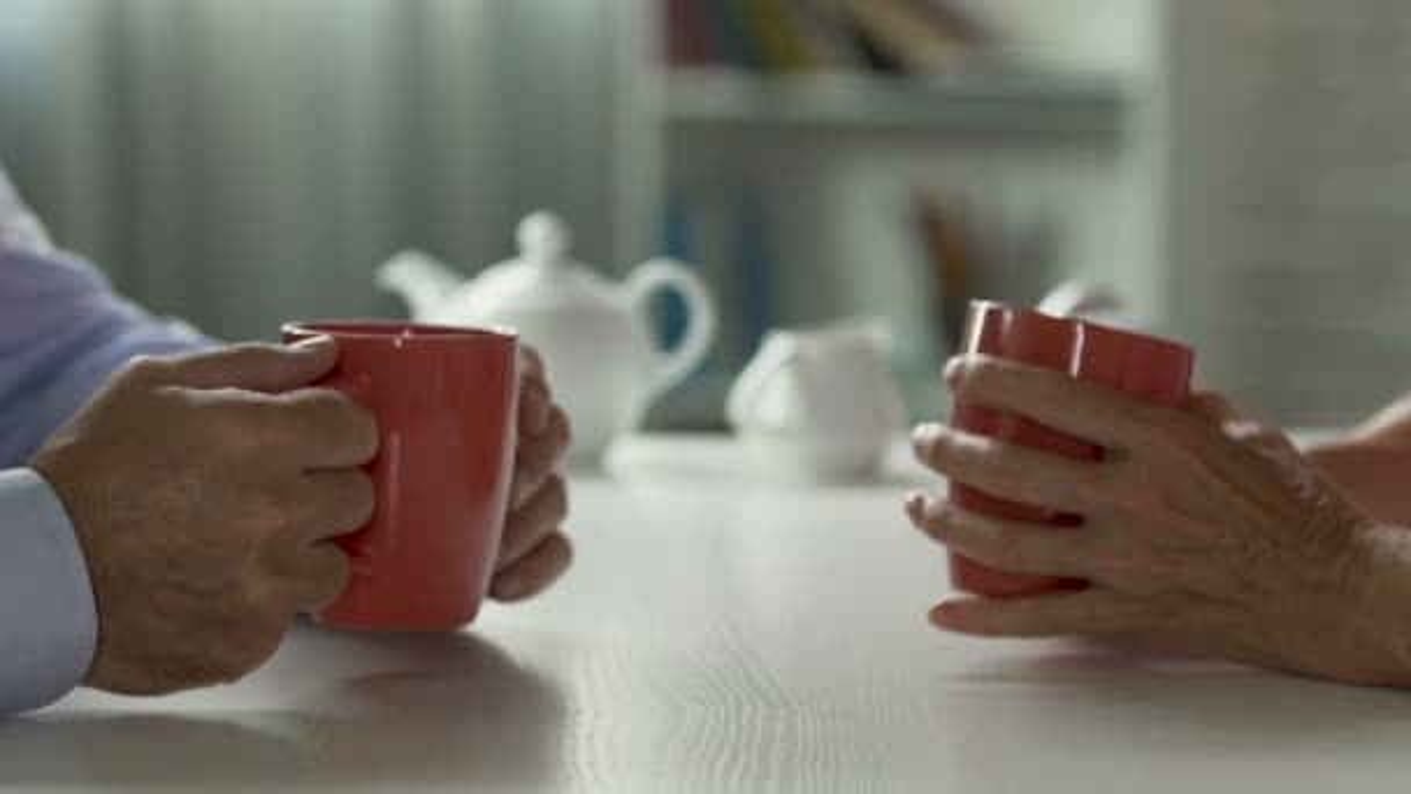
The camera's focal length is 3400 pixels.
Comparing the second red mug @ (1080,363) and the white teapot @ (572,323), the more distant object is the white teapot.
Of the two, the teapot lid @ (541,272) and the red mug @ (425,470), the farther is the teapot lid.
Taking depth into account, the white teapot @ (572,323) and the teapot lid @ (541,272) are 0.05 meters apart.
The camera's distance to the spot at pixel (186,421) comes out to 1.25 meters.
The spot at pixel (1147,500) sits 1.33 meters from the camera.
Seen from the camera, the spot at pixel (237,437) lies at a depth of 1.25 meters.
